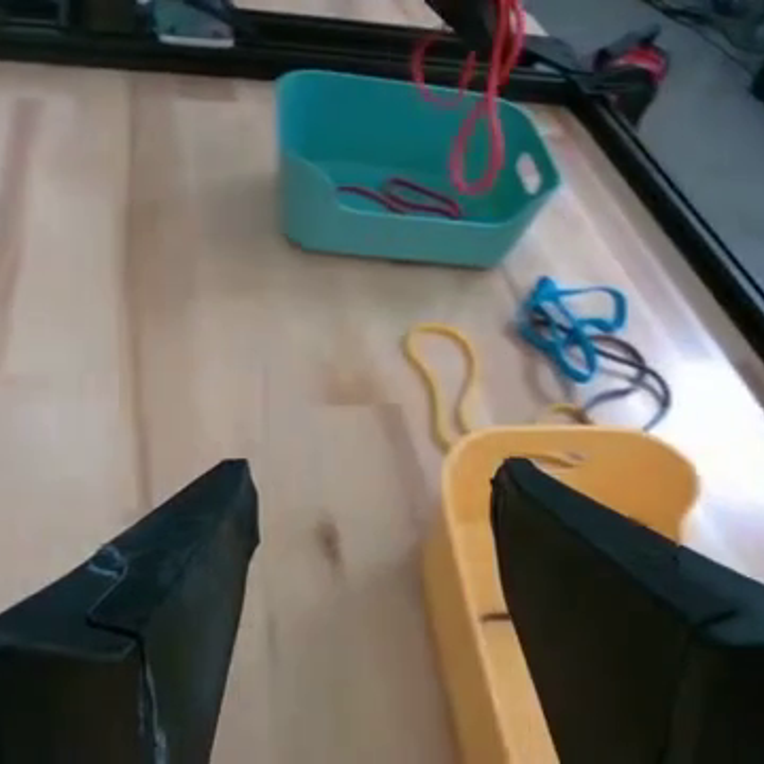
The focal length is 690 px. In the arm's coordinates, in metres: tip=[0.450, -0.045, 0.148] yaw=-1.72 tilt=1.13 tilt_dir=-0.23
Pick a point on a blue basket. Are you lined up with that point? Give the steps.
Blue basket: pixel (368, 134)
Where the gripper would land, going straight down: (273, 762)
Offset right in the picture ~ 0.040 m
Offset up in the picture ~ 0.348 m
Picture right, in the arm's axes = (cos(yaw), sin(yaw)) = (cos(-1.72), sin(-1.72)) = (-0.149, -0.989)
Picture up, in the arm's axes = (-sin(yaw), cos(yaw)) = (0.989, -0.149)
Move = offset right * picture right + offset up * picture up = 0.040 * (-0.149, -0.989) + 0.348 * (0.989, -0.149) = (0.338, -0.091) m
New position = tip + move = (0.450, -0.045) + (0.338, -0.091) = (0.788, -0.136) m
Length of the move = sqrt(0.338**2 + (-0.091)**2) = 0.350 m
Lined up (within 0.02 m)? 0.350 >= 0.02, so no
